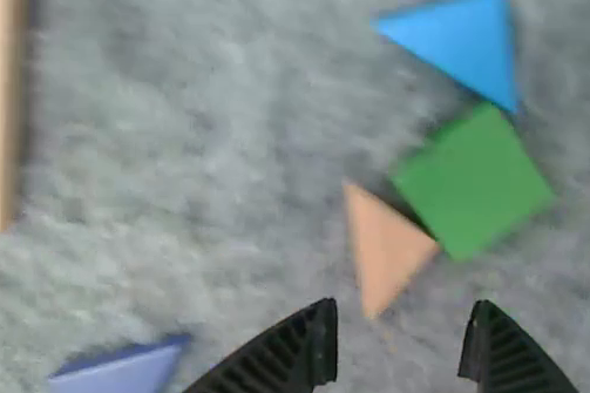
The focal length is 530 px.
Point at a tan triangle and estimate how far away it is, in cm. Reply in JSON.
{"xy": [392, 249], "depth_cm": 16.6}
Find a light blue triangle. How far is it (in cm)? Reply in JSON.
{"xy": [460, 33], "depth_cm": 14.5}
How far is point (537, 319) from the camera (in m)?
0.186
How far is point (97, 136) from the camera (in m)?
0.161
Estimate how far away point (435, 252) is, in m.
0.176
